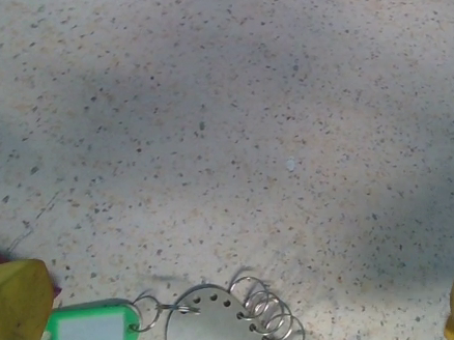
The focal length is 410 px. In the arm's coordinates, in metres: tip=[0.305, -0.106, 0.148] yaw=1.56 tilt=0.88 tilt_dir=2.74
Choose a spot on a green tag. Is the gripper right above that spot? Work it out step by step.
Green tag: at (86, 333)
Spot straight below the gripper: (141, 274)
Error right in the image ≈ -0.024 m
Error up in the image ≈ -0.027 m
Image right, in the arm's axes = (cos(yaw), sin(yaw)) = (cos(1.56), sin(1.56)) = (0.011, 1.000)
Image up, in the arm's axes = (-sin(yaw), cos(yaw)) = (-1.000, 0.011)
Move = error right · image right + error up · image up = -0.024 · (0.011, 1.000) + (-0.027) · (-1.000, 0.011) = (0.027, -0.024) m
Target = tip + move = (0.305, -0.106) + (0.027, -0.024) = (0.332, -0.130) m
Distance to move = √(0.027² + (-0.024)²) = 0.036 m
Lined up (within 0.02 m)? 0.036 ≥ 0.02, so no
